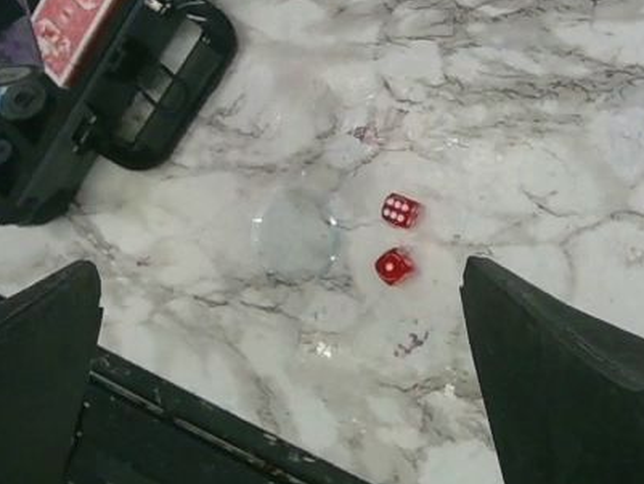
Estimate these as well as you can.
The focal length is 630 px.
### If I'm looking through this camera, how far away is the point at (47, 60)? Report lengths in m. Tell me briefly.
The distance between the lens and the point at (47, 60) is 0.454 m.

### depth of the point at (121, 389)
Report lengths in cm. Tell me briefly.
In this image, the depth of the point at (121, 389) is roughly 49.6 cm.

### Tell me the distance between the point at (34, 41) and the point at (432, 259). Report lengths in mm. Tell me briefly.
The distance from the point at (34, 41) to the point at (432, 259) is 249 mm.

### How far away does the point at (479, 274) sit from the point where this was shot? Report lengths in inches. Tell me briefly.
The point at (479, 274) appears at a camera distance of 5.5 in.

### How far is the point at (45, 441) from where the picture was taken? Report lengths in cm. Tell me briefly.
The range from the camera to the point at (45, 441) is 11.8 cm.

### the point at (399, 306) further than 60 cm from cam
No

